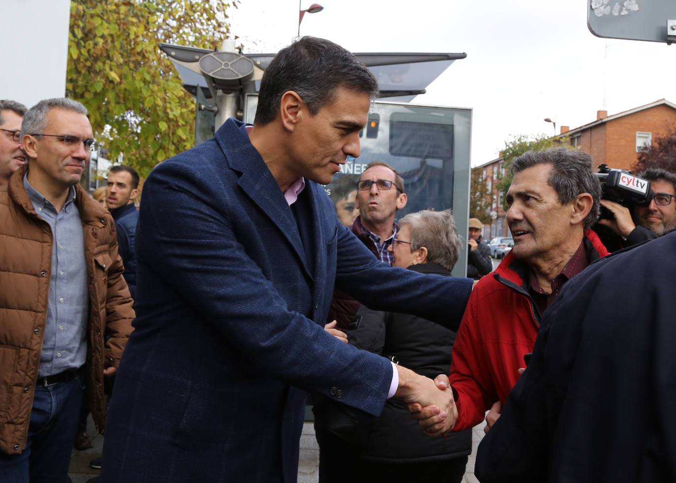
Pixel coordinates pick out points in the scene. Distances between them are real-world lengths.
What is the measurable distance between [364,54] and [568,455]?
4.80m

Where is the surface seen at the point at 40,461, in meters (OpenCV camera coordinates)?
(-1.43, 1.05, 2.92)

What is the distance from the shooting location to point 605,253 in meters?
2.51

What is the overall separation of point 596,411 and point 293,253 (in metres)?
1.22

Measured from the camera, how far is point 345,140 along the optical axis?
2.11 meters

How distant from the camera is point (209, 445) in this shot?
6.44ft

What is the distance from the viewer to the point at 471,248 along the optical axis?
8.21 meters

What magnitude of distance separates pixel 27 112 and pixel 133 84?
7.41 meters

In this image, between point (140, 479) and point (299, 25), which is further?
point (299, 25)

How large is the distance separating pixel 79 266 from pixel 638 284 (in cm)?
271

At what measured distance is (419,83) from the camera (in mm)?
6188

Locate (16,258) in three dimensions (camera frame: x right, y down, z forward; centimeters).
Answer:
(-145, 8, 274)

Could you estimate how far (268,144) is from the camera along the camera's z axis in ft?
6.93

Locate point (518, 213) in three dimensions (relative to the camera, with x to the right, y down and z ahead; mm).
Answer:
(753, -117, 2531)

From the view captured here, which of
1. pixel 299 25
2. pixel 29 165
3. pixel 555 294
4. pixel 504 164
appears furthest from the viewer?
pixel 504 164

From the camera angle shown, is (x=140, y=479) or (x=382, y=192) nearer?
(x=140, y=479)

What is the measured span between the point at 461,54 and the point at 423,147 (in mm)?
934

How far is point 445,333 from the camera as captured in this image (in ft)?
9.91

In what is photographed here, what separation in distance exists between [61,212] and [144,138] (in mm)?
8499

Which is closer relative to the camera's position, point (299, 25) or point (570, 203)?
point (570, 203)

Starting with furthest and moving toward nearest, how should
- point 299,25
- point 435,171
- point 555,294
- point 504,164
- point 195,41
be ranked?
point 504,164
point 195,41
point 299,25
point 435,171
point 555,294

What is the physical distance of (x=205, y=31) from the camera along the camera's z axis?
1230cm

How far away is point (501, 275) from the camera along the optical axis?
2375 millimetres
